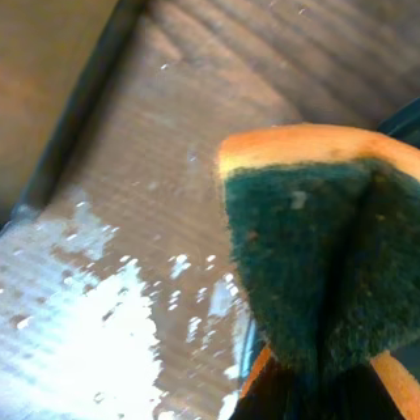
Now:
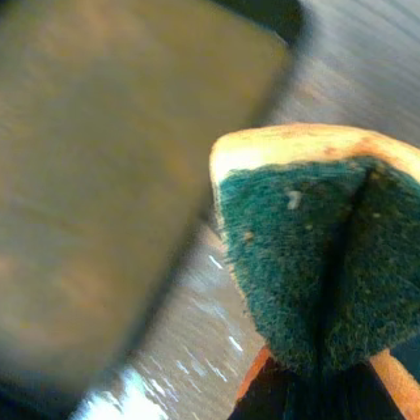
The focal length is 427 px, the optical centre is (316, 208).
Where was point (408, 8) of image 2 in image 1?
out of view
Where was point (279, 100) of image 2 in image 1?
out of view
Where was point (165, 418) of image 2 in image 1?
[112, 233]
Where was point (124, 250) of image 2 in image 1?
[43, 45]
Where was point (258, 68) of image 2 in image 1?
out of view
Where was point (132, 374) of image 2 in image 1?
[70, 188]
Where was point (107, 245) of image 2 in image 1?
[20, 38]
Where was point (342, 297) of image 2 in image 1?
on the gripper
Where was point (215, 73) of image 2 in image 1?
out of view
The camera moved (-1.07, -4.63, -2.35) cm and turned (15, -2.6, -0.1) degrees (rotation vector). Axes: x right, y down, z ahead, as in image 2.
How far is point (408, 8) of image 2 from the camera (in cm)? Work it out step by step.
Match in image 1: out of view, so can't triangulate
Estimated depth ≈ 30.1 cm
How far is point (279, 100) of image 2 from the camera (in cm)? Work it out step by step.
Match in image 1: out of view, so can't triangulate
Estimated depth ≈ 27.4 cm
